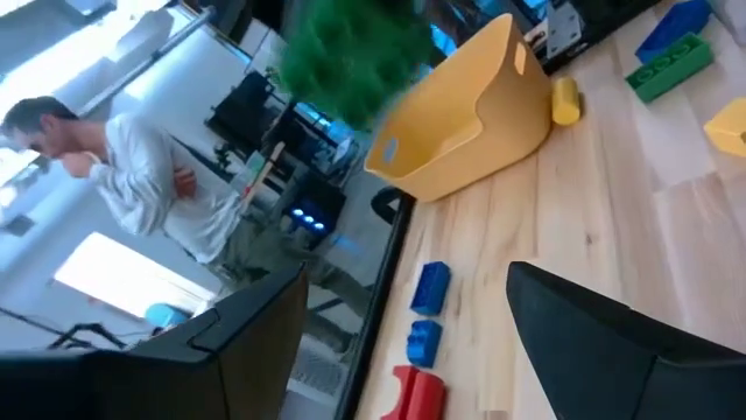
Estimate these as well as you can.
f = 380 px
Which sits closer to the frame's left border: the green block near x=688, y=57 or the blue block near x=428, y=299?
A. the blue block
B. the green block
A
If the robot was trying to centre the green block near x=688, y=57, did its aim overshoot to the left?
A. yes
B. no
A
To drag a selection box from the center of the yellow block near x=565, y=97 to the center of the blue block near x=428, y=299 in top-origin pixel coordinates, would the y displacement be positive or negative?
A. positive
B. negative
A
In a mirror-image copy of this picture, where would the yellow block near x=565, y=97 be relative to the blue block near x=428, y=299: left or right?
A. right
B. left
B
If a plan requires the small blue brick near x=423, y=340 to be left of the gripper in the camera view, is that requirement met?
A. no
B. yes
A
Does a leftward nudge carry the yellow block near x=565, y=97 toward the centre or away from the centre of the image?
A. toward the centre
B. away from the centre
A
